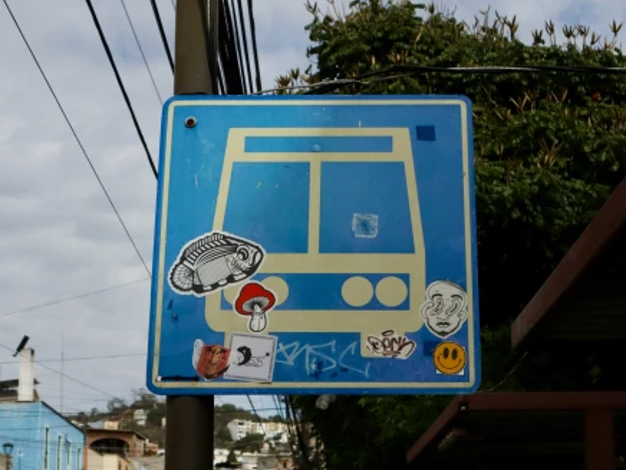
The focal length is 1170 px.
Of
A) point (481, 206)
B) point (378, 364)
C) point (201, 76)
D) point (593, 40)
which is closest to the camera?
point (378, 364)

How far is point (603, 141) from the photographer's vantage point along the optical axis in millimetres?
19136

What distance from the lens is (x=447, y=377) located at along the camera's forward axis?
436cm

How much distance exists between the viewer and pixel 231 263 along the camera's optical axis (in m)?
4.56

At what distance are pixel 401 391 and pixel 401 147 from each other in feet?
3.35

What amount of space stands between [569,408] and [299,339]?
650 centimetres

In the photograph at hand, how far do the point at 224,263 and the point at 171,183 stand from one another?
429 mm

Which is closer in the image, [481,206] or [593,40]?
[481,206]

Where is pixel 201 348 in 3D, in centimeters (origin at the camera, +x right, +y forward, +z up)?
(-42, 445, -43)

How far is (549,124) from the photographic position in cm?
1899

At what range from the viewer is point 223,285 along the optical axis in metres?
4.51

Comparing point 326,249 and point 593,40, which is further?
point 593,40

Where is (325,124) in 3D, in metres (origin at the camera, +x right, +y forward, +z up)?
(0.05, 4.79, 0.45)

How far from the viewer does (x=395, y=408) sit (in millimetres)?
16471

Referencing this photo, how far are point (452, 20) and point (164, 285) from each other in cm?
1783

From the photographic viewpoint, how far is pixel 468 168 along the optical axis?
468 centimetres

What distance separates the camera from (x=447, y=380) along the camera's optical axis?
4.36m

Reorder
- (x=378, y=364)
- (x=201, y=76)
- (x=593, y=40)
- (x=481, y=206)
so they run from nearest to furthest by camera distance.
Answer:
(x=378, y=364)
(x=201, y=76)
(x=481, y=206)
(x=593, y=40)

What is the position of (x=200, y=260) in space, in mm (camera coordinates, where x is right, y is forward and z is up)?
(-440, 4564, -101)

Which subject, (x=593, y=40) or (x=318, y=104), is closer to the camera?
(x=318, y=104)

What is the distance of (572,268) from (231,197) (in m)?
1.65

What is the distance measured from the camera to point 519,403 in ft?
34.4

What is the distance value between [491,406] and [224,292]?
636 centimetres
